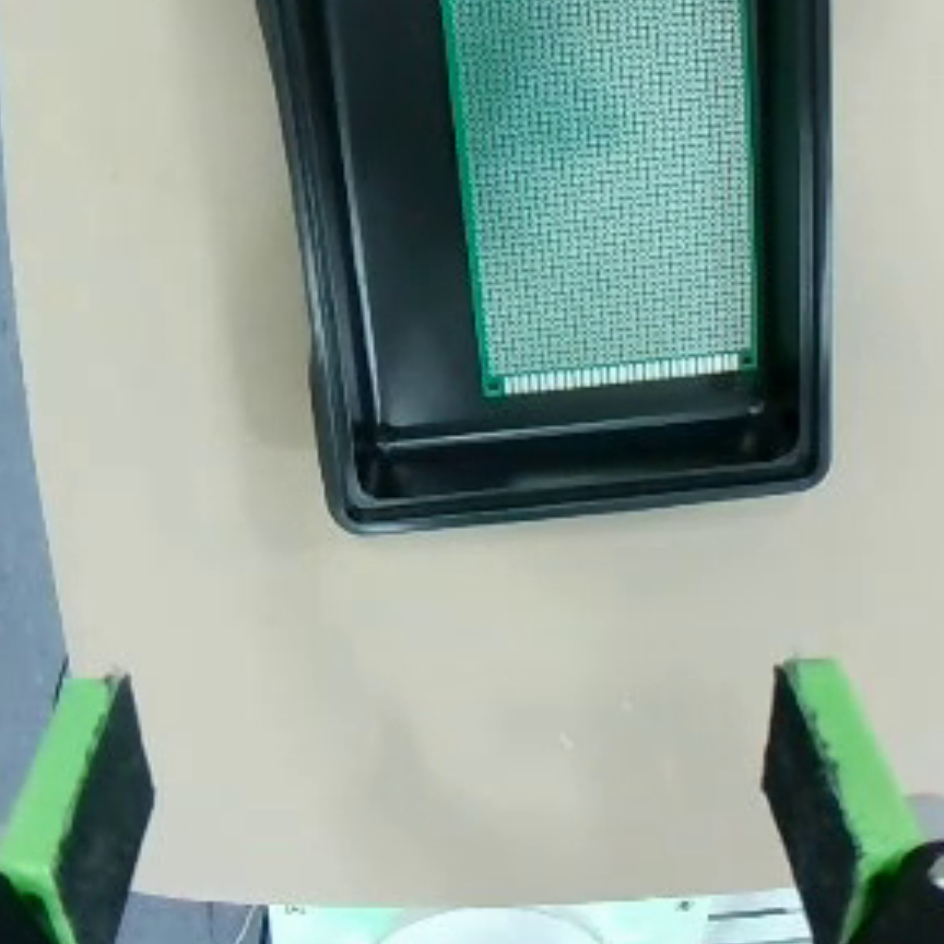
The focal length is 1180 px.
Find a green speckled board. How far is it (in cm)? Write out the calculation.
Location: (598, 67)
Opposite edges: (462, 183), (753, 161)
Size in pixels = sqrt((753 - 462)^2 + (183 - 161)^2) = 292 px
True size ≈ 7.9 cm
Depth = focal length * true size / size in pixels = 1180 * 7.9 / 292 = 31.9 cm
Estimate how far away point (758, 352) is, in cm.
32.9
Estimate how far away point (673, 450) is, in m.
0.327
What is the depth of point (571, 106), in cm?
30.7
